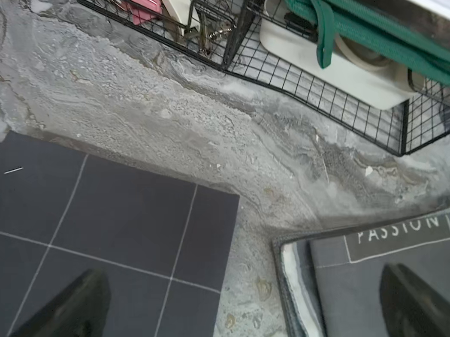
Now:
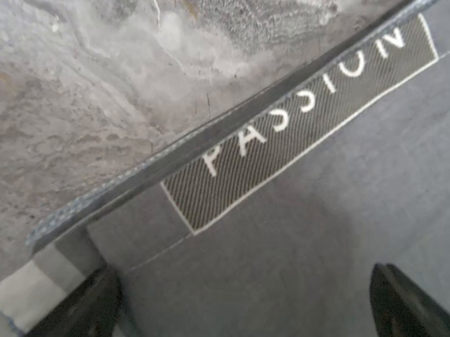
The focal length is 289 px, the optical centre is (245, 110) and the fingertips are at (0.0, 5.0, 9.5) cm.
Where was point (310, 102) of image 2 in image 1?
[396, 232]
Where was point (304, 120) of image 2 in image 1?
[393, 238]
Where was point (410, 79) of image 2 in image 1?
[441, 241]
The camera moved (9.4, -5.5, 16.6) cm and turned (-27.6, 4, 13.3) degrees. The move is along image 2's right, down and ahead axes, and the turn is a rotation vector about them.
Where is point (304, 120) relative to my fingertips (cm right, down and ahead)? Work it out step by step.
Same point in image 1: (393, 238)
Lens distortion: small
Without the rotation = (393, 238) rotated by (27.6, -4, -13.3) degrees = (368, 60)
Shift in x = 368 - 304 = 64 px
Pixels from centre = 368 - 245 = 123 px
Depth = (focal length * move right - pixels from centre * move ahead) / shift = (289 * 9.4 - 123 * 16.6) / 64 = (2716.6 - 2041.8) / 64 = 674.8 / 64 = 10.5 cm
Right of the camera = (x - centre x) * depth / focal length = (304 - 245) * 10.5 / 289 = 2.1 cm
Down from the camera = (y - centre y) * depth / focal length = (120 - 110) * 10.5 / 289 = 0.4 cm
From the fingertips = (right, down, depth) - fingertips = (2.1, 0.4, 10.5) - (0.0, 5.0, 9.5) = (2.1, -4.6, 1.0) cm
Between the fingers? no
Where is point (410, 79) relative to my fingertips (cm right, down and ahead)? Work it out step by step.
Same point in image 1: (441, 241)
Lens distortion: small, but non-square pixels can throw off triangulation
Depth by eye: about 12.8 cm
Right of the camera = (x - centre x) * depth / focal length = (410 - 245) * 12.8 / 289 = 7.3 cm
Down from the camera = (y - centre y) * depth / focal length = (79 - 110) * 12.8 / 289 = -1.4 cm
From the fingertips = (right, down, depth) - fingertips = (7.3, -1.4, 12.8) - (0.0, 5.0, 9.5) = (7.3, -6.4, 3.3) cm
Between the fingers? no
